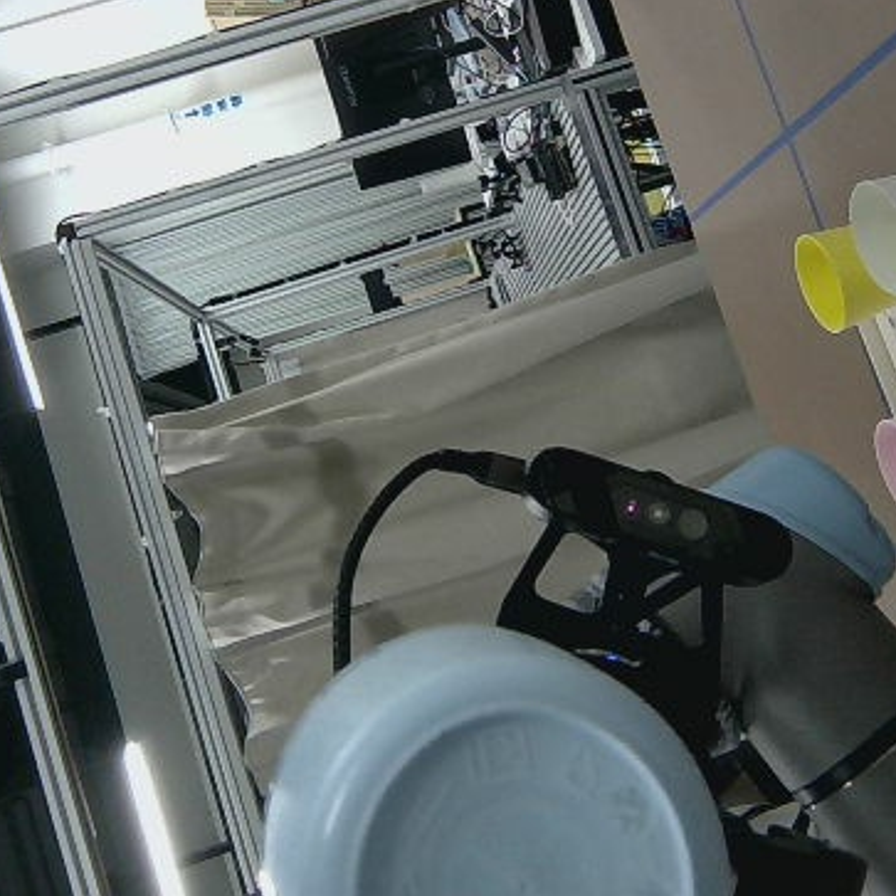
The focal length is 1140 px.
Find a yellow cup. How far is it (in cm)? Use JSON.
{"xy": [840, 292], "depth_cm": 81.3}
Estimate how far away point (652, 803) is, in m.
0.323
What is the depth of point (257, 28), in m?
1.424
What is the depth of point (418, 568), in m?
1.952
